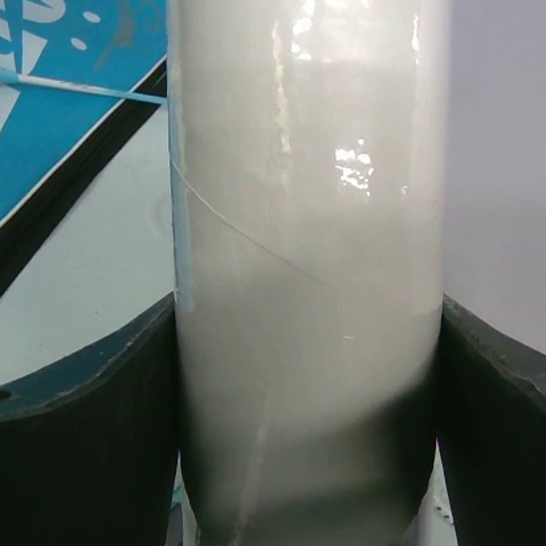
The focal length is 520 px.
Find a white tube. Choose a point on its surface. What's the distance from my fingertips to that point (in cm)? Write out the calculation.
Where the fingertips would meet: at (307, 301), depth: about 14.9 cm
White tube: at (308, 28), depth: about 8.9 cm
Ahead = object depth - fingertip depth = 8.9 - 14.9 = -6.0 cm
Right of the fingertips: about 0.1 cm
Down from the fingertips: about -5.4 cm
Distance = sqrt(ahead^2 + right^2 + down^2) = sqrt((-6.0)^2 + 0.1^2 + (-5.4)^2) = 8.1 cm
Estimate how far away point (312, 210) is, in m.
0.094
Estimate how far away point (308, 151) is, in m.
0.092
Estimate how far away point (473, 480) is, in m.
0.099
